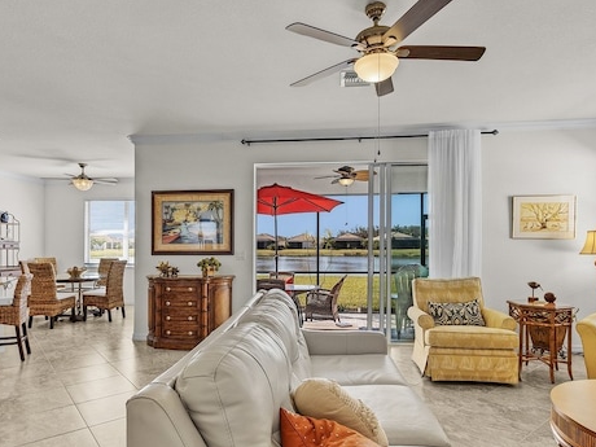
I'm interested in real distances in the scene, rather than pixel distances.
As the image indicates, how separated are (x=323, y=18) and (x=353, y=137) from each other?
2.60 meters

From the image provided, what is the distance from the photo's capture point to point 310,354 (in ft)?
10.2

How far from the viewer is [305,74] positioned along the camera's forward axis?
137 inches

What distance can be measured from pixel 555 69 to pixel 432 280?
219 centimetres

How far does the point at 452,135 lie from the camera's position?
4.97m

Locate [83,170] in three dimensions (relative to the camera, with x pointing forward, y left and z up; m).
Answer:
(7.49, 3.87, 0.95)

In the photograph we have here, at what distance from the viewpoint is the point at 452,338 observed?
12.2ft

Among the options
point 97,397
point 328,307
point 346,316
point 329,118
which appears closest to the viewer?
point 97,397

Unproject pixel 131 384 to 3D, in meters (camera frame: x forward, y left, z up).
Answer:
(3.75, 1.53, -1.48)

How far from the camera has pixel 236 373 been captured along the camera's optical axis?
110 centimetres

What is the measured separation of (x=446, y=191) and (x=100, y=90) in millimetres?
3825

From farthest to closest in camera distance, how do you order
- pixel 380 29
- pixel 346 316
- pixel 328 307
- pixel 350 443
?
pixel 346 316 > pixel 328 307 > pixel 380 29 > pixel 350 443

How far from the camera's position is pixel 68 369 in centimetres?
414

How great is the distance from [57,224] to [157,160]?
15.7ft

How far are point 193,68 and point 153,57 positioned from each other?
0.32 m

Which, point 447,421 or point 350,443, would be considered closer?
point 350,443

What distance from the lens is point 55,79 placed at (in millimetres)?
3555

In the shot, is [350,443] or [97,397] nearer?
[350,443]

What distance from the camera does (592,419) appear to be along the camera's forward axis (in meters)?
1.83

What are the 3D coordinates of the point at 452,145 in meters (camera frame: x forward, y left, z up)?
(4.96, -1.83, 0.91)

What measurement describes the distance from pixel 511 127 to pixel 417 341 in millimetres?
2780

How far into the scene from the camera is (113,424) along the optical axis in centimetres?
291

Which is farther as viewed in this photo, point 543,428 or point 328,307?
point 328,307
